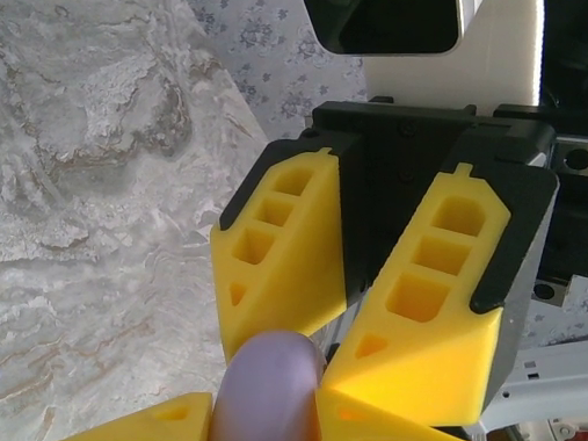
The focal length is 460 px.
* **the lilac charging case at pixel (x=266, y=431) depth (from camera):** 8.1 cm
